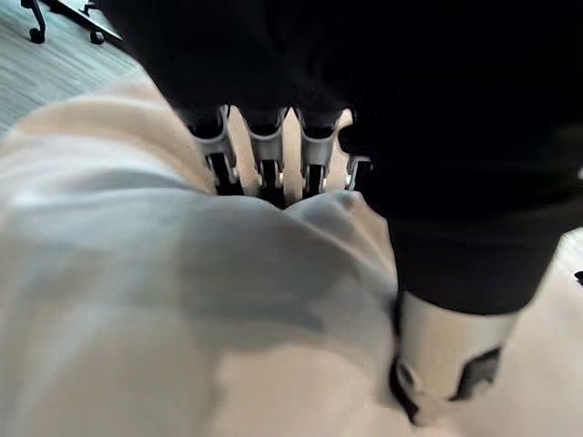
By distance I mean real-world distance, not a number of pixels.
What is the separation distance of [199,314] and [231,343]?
0.045 ft

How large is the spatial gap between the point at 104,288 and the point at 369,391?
87 millimetres

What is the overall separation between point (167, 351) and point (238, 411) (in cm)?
2.6

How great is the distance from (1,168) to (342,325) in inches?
5.84

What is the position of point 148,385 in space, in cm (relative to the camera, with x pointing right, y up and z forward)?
(-4.1, -4.3, 7.5)

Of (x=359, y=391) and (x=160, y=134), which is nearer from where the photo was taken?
(x=359, y=391)

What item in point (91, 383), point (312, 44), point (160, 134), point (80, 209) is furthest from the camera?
point (160, 134)

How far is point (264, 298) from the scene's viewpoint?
3.59 inches

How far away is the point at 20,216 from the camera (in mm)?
97

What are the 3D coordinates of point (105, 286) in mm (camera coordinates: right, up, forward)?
(-61, -18, 87)

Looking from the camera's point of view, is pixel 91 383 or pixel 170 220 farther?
pixel 170 220

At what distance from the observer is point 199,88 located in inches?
2.94

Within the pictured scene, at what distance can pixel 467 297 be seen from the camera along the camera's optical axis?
6.1cm

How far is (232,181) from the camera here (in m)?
0.131

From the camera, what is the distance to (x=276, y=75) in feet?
0.209

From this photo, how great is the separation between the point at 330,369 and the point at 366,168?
0.092m

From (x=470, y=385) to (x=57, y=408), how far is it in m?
0.106

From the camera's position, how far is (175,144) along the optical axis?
13.4 cm

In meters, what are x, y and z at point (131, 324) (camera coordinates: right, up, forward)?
(-0.049, -0.029, 0.082)

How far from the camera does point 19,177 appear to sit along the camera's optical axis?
10.8 centimetres

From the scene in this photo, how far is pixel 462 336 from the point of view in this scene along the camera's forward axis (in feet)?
0.216

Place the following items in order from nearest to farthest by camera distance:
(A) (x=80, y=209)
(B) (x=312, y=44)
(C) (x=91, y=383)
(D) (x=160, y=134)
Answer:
(B) (x=312, y=44)
(C) (x=91, y=383)
(A) (x=80, y=209)
(D) (x=160, y=134)

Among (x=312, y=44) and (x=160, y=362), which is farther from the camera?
(x=160, y=362)
